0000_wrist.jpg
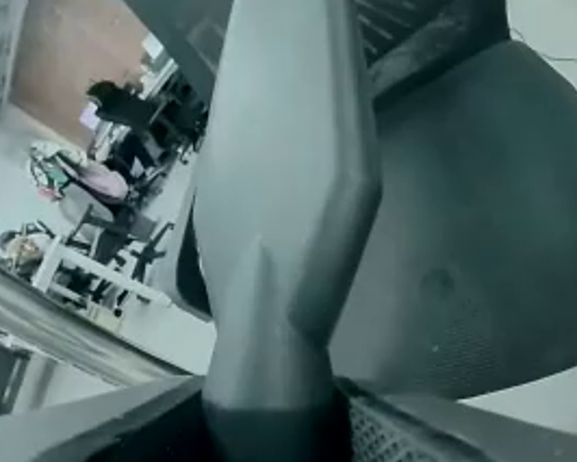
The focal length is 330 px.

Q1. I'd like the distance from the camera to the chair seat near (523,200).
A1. 33 centimeters

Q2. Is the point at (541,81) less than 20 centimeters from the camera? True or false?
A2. false

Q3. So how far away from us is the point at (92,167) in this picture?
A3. 212 centimeters

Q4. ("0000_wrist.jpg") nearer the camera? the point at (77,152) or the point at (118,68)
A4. the point at (77,152)

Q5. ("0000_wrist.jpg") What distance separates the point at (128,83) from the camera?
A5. 362 centimeters

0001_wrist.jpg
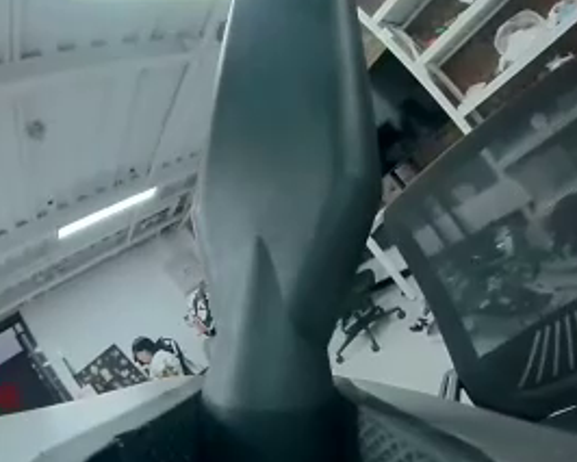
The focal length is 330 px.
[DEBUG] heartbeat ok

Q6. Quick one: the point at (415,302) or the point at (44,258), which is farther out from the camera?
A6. the point at (44,258)

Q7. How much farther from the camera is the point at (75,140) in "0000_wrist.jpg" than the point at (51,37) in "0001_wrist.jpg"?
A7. 309 centimeters

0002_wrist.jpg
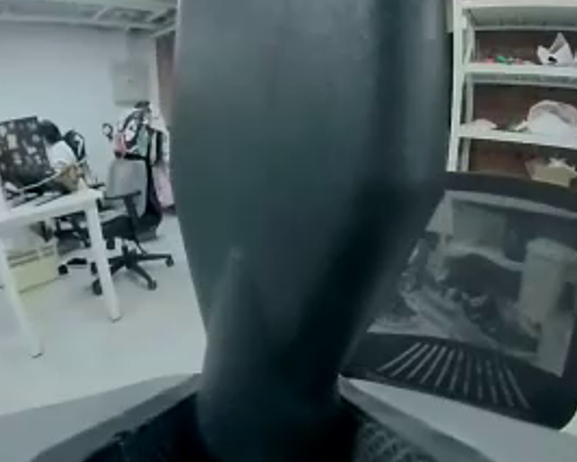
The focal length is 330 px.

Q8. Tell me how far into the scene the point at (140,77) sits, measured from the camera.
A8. 508 centimeters

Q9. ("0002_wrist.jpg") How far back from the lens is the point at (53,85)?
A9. 406 centimeters

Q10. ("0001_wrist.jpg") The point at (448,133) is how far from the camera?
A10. 265 centimeters

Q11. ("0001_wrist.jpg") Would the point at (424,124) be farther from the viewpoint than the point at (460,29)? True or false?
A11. true

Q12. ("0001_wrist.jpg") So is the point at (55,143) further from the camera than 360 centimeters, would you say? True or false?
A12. false

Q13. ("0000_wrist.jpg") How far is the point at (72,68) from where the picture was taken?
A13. 350 centimeters

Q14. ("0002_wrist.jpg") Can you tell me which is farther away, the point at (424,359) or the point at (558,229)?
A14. the point at (424,359)

